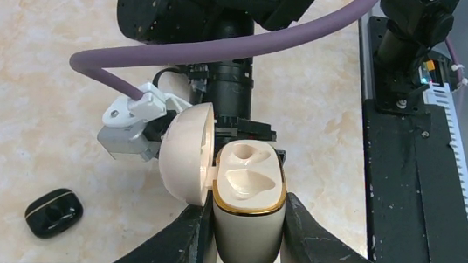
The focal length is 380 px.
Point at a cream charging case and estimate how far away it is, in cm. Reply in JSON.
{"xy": [244, 180], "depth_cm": 11.4}
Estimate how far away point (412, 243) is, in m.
0.424
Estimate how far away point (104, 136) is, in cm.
26.3
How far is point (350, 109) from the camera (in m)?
0.523
